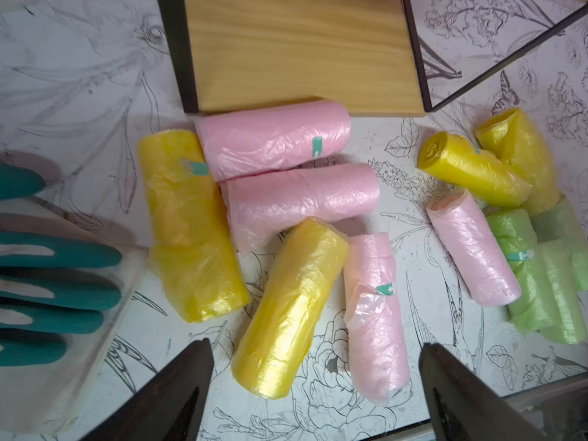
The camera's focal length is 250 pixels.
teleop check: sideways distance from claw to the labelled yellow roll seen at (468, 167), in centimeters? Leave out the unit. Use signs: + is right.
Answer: 18
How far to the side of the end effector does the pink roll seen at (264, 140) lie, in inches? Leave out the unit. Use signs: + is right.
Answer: -2
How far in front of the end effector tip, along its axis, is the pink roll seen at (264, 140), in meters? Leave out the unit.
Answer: 0.16
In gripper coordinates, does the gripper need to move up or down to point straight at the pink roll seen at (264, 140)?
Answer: up
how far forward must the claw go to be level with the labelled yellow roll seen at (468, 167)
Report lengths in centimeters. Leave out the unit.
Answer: 23
